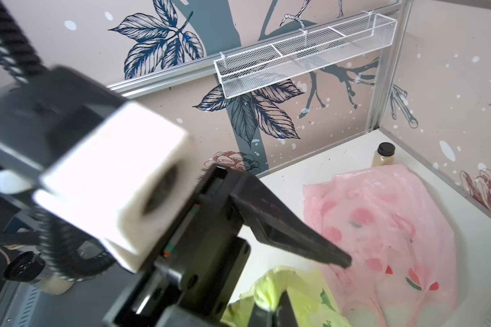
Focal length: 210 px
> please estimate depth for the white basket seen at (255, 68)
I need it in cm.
around 51.6 centimeters
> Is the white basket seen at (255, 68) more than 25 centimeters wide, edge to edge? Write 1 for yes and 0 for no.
0
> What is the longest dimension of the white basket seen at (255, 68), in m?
around 0.451 meters
